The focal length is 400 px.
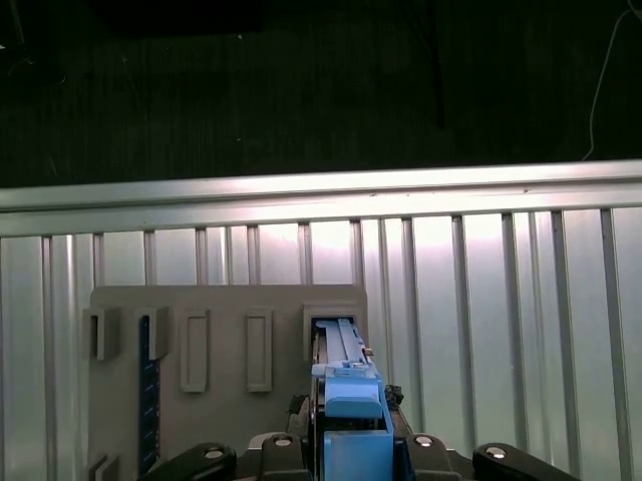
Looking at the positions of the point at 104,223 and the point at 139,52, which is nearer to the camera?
the point at 104,223

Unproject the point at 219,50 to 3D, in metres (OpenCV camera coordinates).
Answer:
(-0.291, -0.554, 1.122)

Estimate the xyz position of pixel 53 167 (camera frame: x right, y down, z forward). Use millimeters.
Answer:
(-754, -217, 1106)

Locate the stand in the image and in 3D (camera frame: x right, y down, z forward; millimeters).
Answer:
[225, 350], at (-71, 78, 292)

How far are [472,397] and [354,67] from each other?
1.033m

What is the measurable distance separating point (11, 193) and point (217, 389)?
8.54 inches

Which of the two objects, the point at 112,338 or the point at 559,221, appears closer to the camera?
the point at 112,338

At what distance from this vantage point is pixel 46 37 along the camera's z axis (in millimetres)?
1111

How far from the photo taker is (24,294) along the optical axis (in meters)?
0.299

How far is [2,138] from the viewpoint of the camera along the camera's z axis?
1.106 metres

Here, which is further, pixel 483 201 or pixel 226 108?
pixel 226 108

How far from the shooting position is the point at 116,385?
291 mm

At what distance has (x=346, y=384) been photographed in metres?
0.133

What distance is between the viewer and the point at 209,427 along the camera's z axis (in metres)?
0.292

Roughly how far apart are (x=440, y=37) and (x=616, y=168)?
0.993m

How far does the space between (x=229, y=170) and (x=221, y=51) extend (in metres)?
0.345

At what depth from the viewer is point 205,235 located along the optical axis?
1.005ft

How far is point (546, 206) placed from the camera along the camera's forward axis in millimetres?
311
